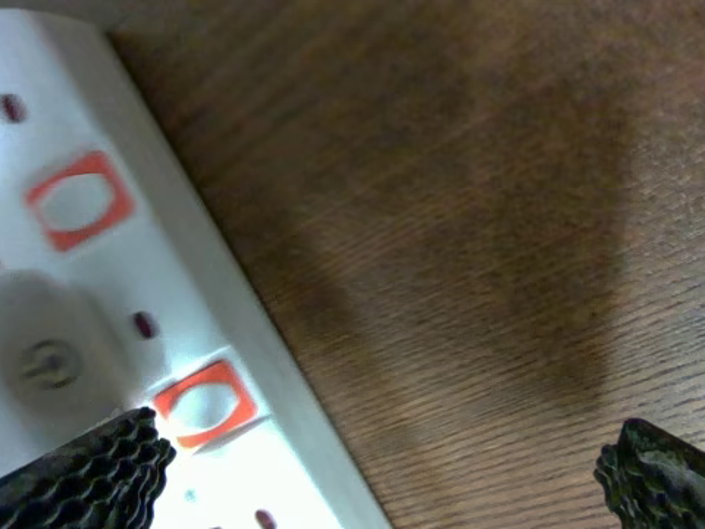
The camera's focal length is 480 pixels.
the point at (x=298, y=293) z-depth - 0.12 m
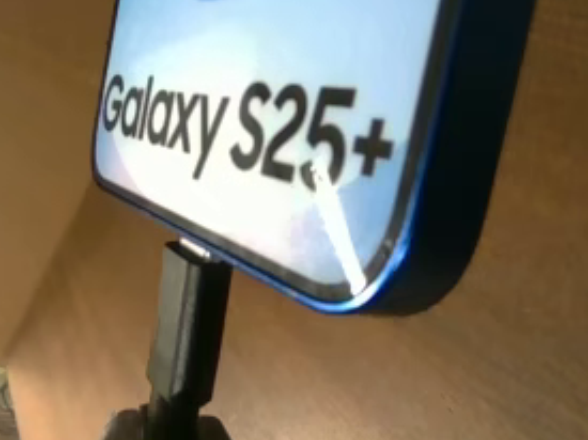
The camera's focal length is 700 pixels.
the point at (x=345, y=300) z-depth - 0.06 m
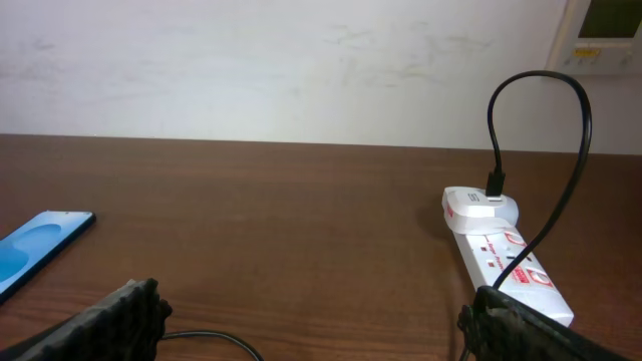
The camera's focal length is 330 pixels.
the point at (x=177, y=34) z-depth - 0.56 m
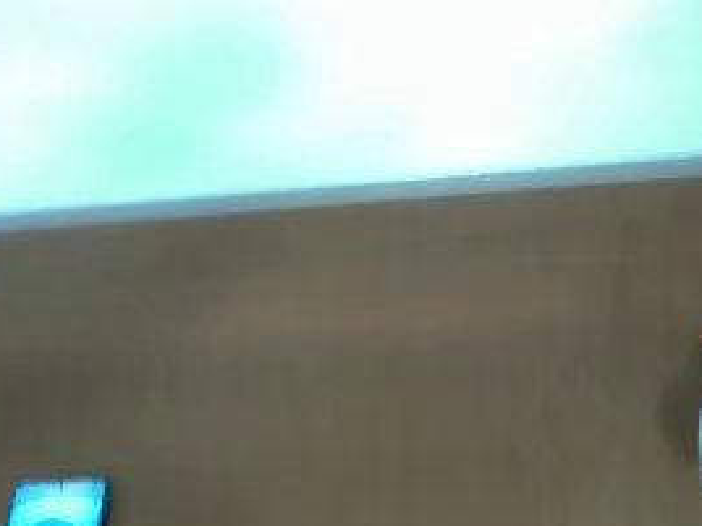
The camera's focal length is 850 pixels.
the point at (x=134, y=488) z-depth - 0.66 m
